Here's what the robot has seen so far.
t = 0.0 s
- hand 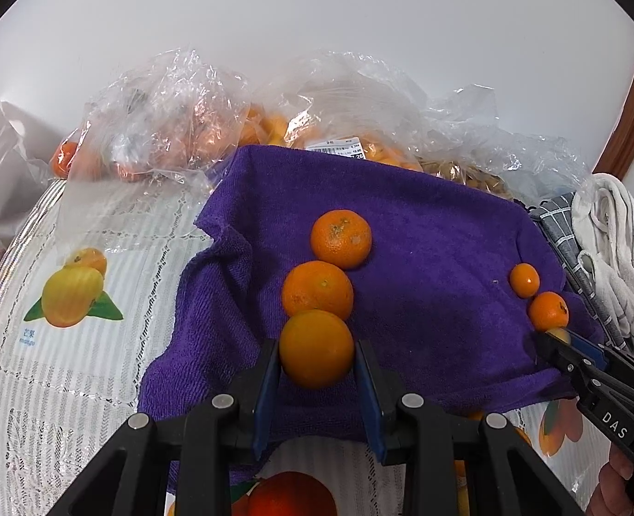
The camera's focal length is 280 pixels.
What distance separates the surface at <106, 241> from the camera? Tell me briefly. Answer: The surface at <106, 241> is at a depth of 17.2 centimeters.
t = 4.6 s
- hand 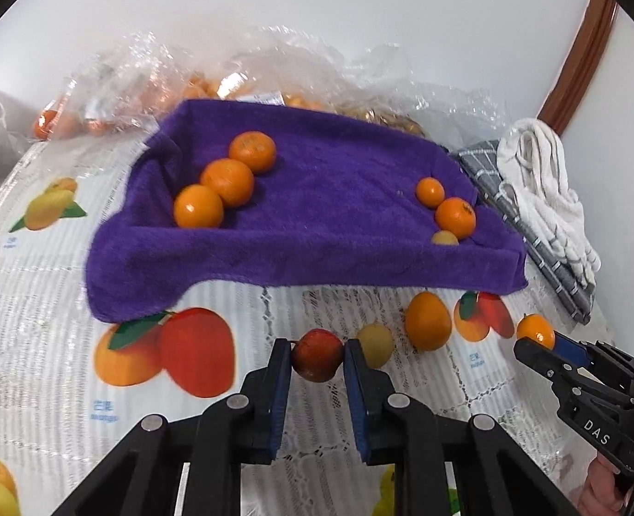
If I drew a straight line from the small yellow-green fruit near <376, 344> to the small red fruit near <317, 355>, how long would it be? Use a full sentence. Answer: The Euclidean distance from the small yellow-green fruit near <376, 344> to the small red fruit near <317, 355> measures 4.9 centimeters.
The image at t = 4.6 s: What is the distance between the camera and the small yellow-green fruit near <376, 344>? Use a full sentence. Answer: From where the picture was taken, the small yellow-green fruit near <376, 344> is about 14.8 centimeters away.
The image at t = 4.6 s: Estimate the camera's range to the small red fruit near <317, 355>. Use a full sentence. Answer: Looking through the camera, the small red fruit near <317, 355> is about 11.2 centimeters away.
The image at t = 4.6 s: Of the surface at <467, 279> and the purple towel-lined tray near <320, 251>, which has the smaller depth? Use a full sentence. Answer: Between the surface at <467, 279> and the purple towel-lined tray near <320, 251>, the one that comes first in depth is the purple towel-lined tray near <320, 251>.
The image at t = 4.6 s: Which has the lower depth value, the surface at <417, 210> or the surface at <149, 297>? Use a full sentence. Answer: In the comparison between the surface at <417, 210> and the surface at <149, 297>, the closer to the camera is the surface at <149, 297>.
